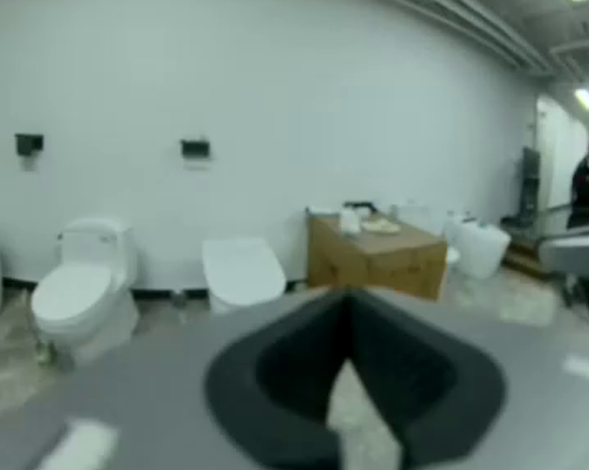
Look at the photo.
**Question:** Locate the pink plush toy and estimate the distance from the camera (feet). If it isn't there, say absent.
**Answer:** absent

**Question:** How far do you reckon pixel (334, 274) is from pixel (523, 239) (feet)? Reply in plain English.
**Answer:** I get 8.0 ft.

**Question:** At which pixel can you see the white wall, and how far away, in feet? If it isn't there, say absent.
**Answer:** (225, 55), 4.2 ft

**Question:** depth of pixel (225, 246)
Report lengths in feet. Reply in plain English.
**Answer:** Approximately 5.0 ft.

